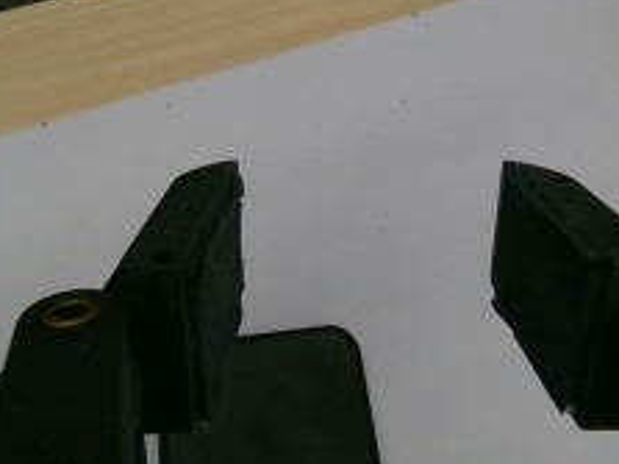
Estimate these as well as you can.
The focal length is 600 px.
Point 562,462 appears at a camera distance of 9 inches.
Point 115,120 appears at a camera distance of 11 inches.
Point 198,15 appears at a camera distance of 13 inches.
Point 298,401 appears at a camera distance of 9 inches.
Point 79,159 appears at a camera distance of 11 inches.
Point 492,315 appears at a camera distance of 10 inches.
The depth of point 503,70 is 12 inches.
